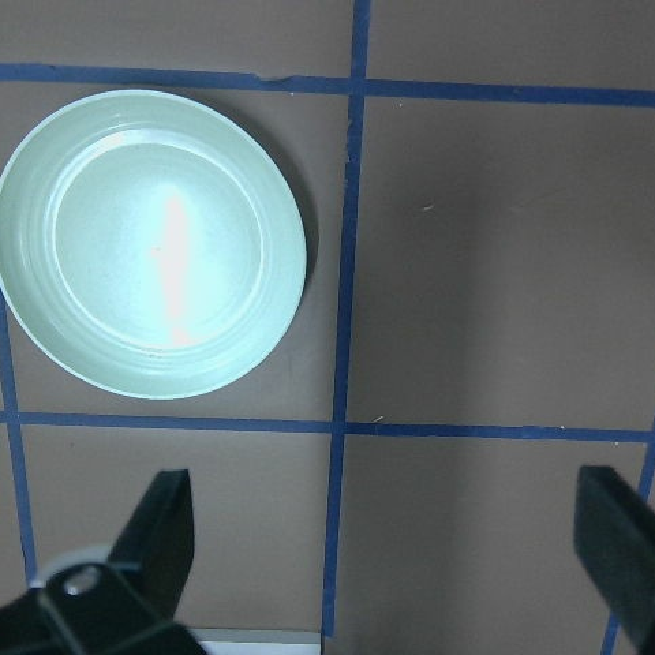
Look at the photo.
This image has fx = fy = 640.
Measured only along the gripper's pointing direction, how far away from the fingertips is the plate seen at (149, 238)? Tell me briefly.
Approx. 27.4cm.
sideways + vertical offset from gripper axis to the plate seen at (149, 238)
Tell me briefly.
It's 14.2cm left and 4.1cm up.
